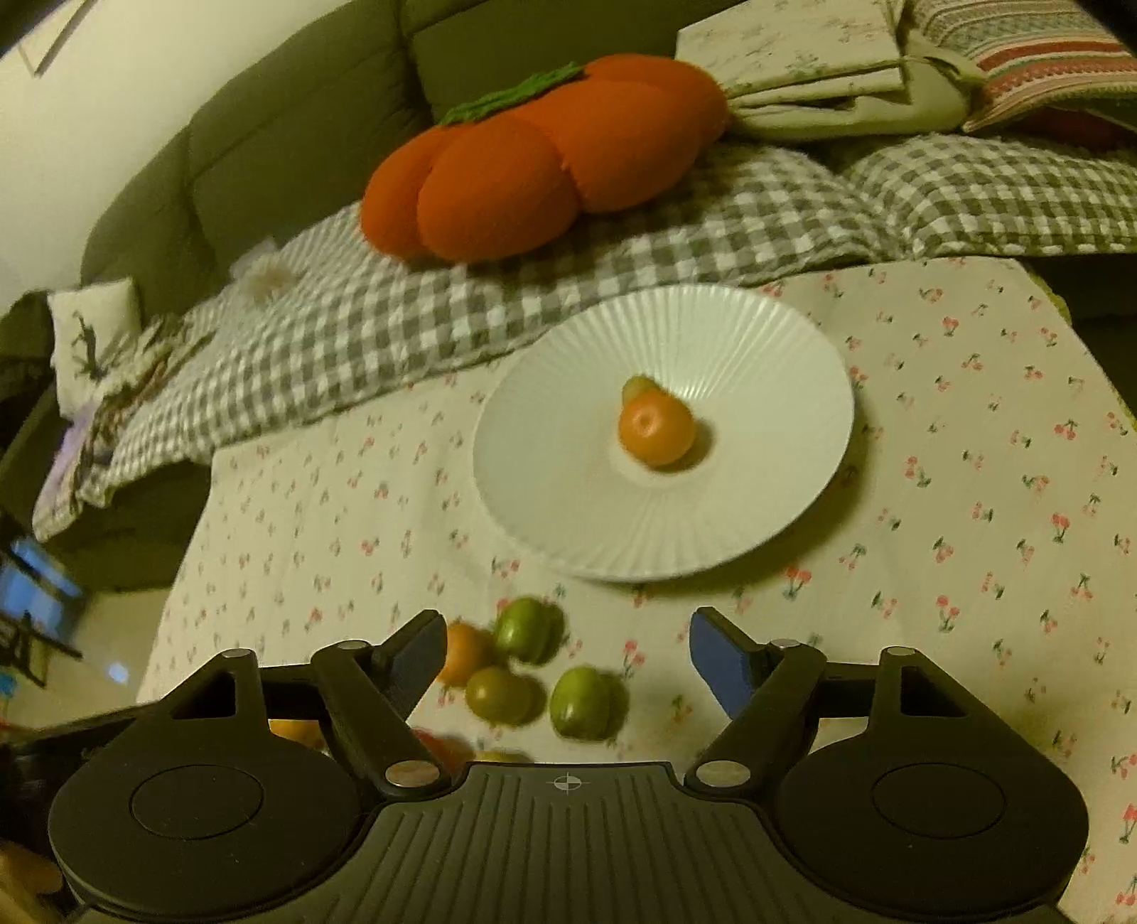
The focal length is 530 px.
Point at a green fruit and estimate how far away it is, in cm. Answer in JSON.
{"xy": [582, 694], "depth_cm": 21.6}
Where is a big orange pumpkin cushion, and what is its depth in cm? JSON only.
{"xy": [503, 184], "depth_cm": 33.6}
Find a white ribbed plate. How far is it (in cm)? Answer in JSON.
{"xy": [747, 364], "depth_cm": 29.4}
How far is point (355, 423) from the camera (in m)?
0.445
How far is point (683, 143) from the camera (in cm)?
32.9
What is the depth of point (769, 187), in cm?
36.6
